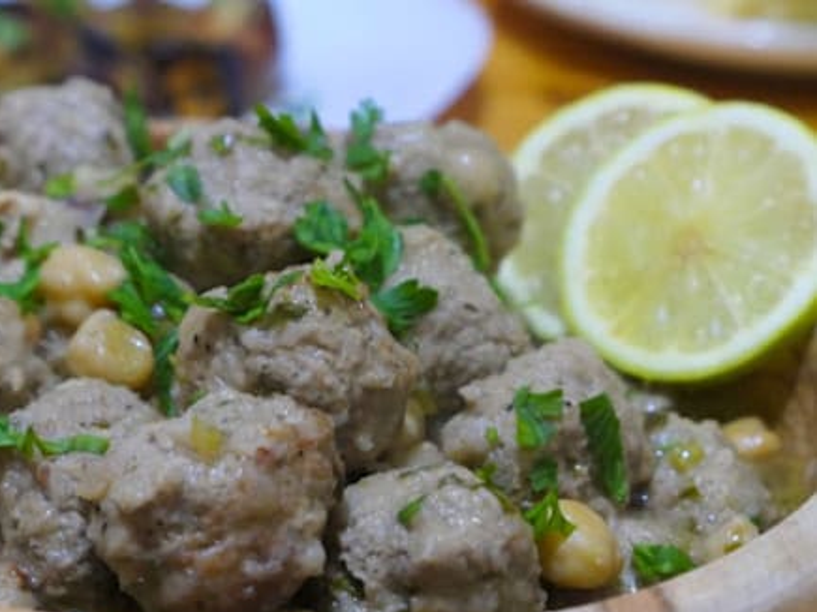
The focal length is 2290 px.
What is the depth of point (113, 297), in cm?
35.3
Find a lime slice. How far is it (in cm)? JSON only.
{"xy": [566, 177], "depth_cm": 43.4}
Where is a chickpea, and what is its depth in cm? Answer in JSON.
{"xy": [581, 550], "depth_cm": 32.3}
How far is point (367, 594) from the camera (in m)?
0.319
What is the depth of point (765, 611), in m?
0.299
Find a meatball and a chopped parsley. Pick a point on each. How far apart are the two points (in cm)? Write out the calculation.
Meatball: at (218, 509), depth ~ 30.7 cm
Chopped parsley: at (27, 440), depth ~ 33.0 cm
Difference across the image ~ 2.9 cm
Depth difference = 33.0 - 30.7 = 2.3 cm
Total distance = sqrt(difference across the image**2 + depth difference**2) = sqrt(2.9**2 + 2.3**2) = 3.7 cm
